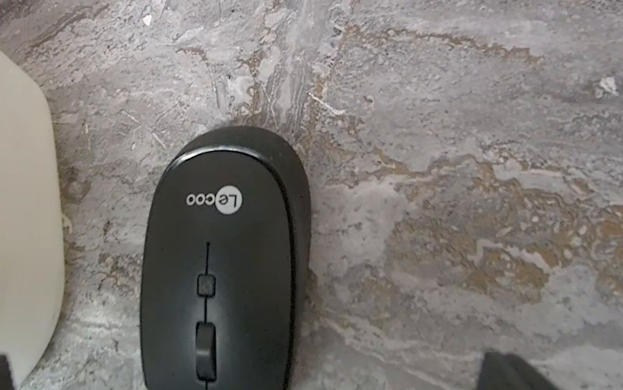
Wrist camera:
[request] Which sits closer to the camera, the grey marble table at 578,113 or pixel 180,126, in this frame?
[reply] The grey marble table at 578,113.
